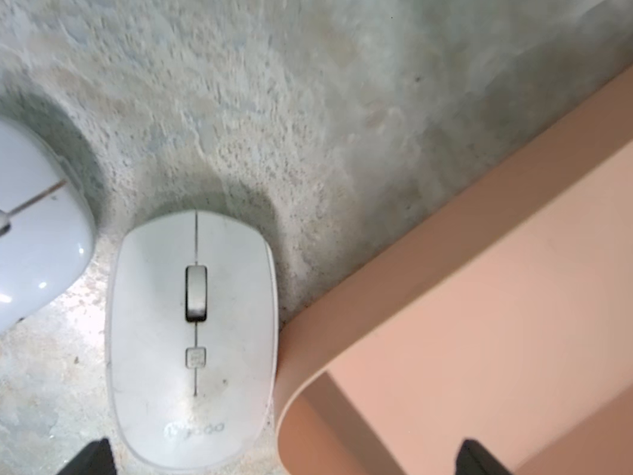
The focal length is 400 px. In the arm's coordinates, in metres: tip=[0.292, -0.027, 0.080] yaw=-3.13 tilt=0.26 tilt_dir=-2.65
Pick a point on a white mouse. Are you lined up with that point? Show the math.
White mouse: at (191, 315)
Going straight down, the gripper lands at: (248, 330)
Offset right in the image ≈ -0.019 m
Offset up in the image ≈ 0.005 m
Image right, in the arm's axes = (cos(yaw), sin(yaw)) = (cos(-3.13), sin(-3.13)) = (-1.000, -0.012)
Image up, in the arm's axes = (-sin(yaw), cos(yaw)) = (0.012, -1.000)
Move = offset right * image right + offset up * image up = -0.019 * (-1.000, -0.012) + 0.005 * (0.012, -1.000) = (0.019, -0.005) m
Target = tip + move = (0.292, -0.027) + (0.019, -0.005) = (0.311, -0.032) m
Length of the move = sqrt(0.019^2 + (-0.005)^2) = 0.01965 m
Lined up (within 0.02 m)? 0.01965 < 0.02, so yes
